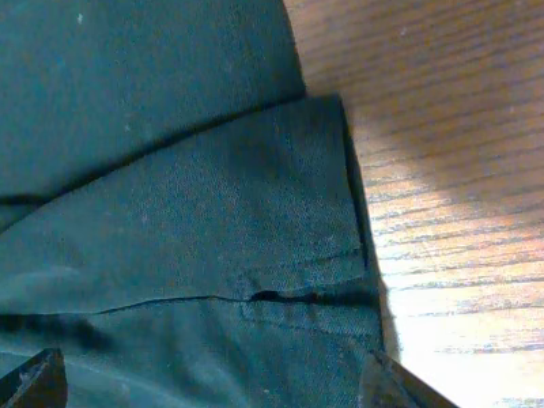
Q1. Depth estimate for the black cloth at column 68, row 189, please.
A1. 20.1 cm

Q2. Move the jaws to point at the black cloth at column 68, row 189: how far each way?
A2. 6.7 cm to the left, then 0.2 cm up

